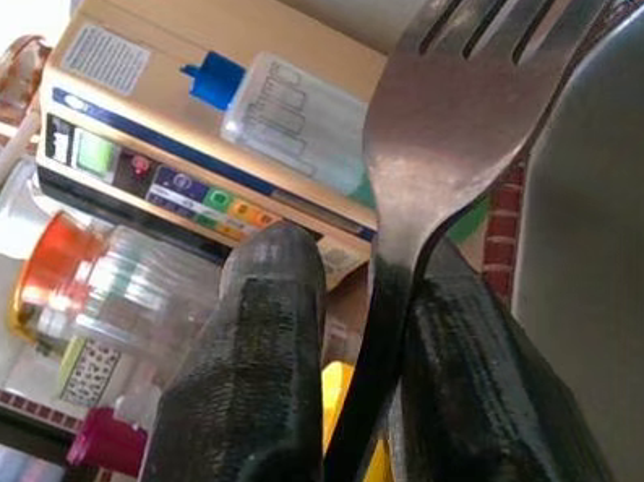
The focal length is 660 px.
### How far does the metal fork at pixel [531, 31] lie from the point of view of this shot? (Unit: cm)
about 9.2 centimetres

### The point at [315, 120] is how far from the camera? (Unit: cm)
about 37.8 centimetres

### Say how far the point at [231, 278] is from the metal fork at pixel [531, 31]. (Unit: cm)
about 5.4 centimetres

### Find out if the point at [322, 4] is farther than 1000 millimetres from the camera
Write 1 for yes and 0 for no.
0

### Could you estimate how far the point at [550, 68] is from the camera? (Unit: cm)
about 8.7 centimetres

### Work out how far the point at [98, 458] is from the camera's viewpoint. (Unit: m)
about 0.770 metres

